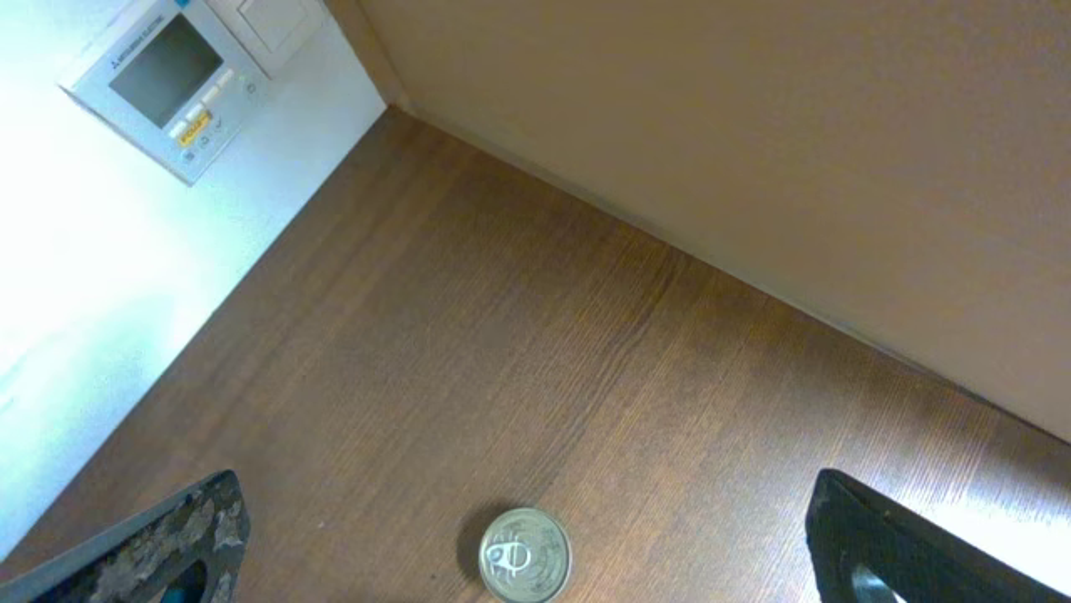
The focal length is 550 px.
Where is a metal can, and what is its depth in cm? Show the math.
Pixel: (526, 551)
Endpoints: (481, 555), (571, 555)
Size in the image = 571 - 481 = 90 px
True size ≈ 7.4 cm
Distance from the camera = focal length * true size / size in the image = 550 * 7.4 / 90 = 45.2 cm
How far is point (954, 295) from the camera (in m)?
0.38
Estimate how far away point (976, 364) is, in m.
0.43
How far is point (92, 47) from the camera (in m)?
0.39
